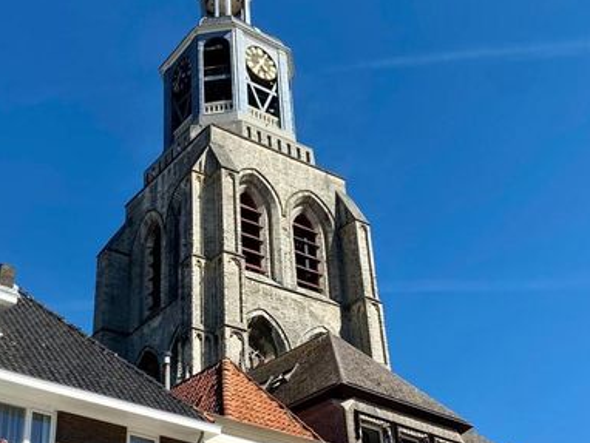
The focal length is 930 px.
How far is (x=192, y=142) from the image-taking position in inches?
1946

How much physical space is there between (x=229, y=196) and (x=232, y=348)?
8.61 meters

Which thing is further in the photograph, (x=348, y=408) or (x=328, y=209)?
(x=328, y=209)

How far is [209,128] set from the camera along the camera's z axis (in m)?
48.8

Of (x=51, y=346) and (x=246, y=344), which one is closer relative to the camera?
(x=51, y=346)

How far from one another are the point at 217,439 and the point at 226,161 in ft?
97.9

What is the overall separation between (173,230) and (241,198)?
13.0 ft

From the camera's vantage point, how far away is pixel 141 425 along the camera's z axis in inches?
661

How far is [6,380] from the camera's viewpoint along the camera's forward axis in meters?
14.8

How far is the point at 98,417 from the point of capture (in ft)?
53.1

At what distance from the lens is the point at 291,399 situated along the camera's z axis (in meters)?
23.6

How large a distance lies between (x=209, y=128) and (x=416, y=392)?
2661 centimetres

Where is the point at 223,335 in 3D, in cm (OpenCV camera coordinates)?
(-314, 500, 4063)

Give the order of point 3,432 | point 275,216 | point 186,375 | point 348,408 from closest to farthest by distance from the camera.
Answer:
point 3,432
point 348,408
point 186,375
point 275,216

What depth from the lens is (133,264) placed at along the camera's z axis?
5118 cm

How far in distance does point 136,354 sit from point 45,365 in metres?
31.0

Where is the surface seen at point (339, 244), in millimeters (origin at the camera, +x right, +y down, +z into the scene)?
(2384, 1265, 50948)

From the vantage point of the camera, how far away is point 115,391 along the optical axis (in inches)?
667

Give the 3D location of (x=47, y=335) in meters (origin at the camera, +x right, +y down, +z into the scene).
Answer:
(-4.89, 2.25, 18.19)

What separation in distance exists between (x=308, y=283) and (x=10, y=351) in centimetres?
3261

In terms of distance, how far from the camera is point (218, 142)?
4851 cm

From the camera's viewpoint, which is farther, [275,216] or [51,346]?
[275,216]

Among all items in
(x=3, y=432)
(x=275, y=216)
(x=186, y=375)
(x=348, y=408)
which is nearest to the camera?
(x=3, y=432)
